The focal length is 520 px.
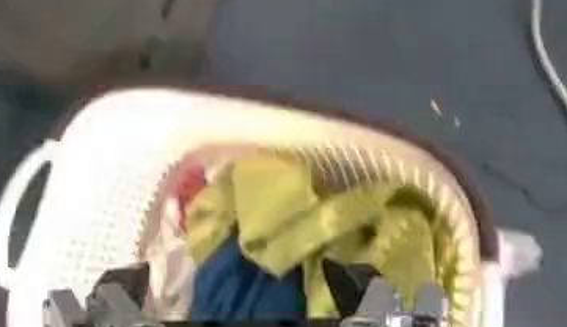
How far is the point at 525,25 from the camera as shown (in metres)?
0.719

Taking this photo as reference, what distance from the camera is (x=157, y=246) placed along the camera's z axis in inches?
26.24

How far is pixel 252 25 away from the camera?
33.41 inches

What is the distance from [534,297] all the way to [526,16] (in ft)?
1.178

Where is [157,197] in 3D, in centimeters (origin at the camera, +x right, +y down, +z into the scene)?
(-16.6, 4.4, 66.8)

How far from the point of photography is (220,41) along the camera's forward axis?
2.810ft

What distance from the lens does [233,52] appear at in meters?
0.848

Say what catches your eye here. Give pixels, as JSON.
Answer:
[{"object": "basket", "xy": [248, 132]}]

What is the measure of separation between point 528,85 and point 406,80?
0.150m

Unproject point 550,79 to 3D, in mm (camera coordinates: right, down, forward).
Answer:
(333, -107, 696)

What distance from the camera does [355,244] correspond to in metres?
0.575

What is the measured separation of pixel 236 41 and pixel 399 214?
0.436 m

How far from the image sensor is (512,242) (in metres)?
0.665

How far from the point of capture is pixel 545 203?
26.21 inches

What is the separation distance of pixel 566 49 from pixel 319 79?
317 millimetres
